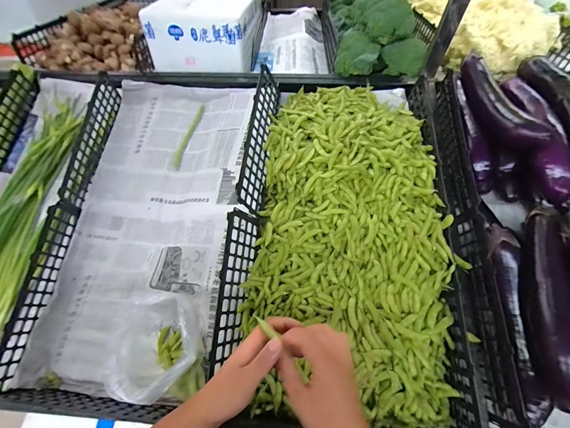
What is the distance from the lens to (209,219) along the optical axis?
2.013 ft

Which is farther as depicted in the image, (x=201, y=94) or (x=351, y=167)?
(x=201, y=94)

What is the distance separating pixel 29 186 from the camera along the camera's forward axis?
678 millimetres

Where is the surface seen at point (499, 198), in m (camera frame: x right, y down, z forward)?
(0.509, -0.037, 0.639)

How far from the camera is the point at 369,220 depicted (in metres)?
0.551

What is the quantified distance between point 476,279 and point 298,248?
357 millimetres

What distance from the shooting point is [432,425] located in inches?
17.92

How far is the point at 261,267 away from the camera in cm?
54.1

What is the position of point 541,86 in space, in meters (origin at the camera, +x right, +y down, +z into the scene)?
(0.565, -0.281, 0.592)

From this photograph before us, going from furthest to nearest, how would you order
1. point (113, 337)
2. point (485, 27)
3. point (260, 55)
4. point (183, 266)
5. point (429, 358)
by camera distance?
point (260, 55) > point (485, 27) > point (183, 266) > point (429, 358) > point (113, 337)

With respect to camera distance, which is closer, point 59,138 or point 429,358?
point 429,358

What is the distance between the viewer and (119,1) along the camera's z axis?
4.152ft

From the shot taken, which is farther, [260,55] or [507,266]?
[260,55]

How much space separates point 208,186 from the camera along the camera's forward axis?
25.69 inches

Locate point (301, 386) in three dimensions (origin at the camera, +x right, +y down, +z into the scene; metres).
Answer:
(0.019, 0.197, 0.307)

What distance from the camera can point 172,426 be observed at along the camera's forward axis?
316 mm

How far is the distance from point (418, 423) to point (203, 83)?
92.5cm

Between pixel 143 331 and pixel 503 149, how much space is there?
0.829 metres

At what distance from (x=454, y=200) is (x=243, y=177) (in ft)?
1.562

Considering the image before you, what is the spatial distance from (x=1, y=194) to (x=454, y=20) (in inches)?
46.33

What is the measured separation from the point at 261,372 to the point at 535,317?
43.8 cm

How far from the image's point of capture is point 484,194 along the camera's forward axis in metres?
0.627

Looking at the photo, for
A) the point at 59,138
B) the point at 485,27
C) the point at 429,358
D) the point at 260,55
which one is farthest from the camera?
the point at 260,55
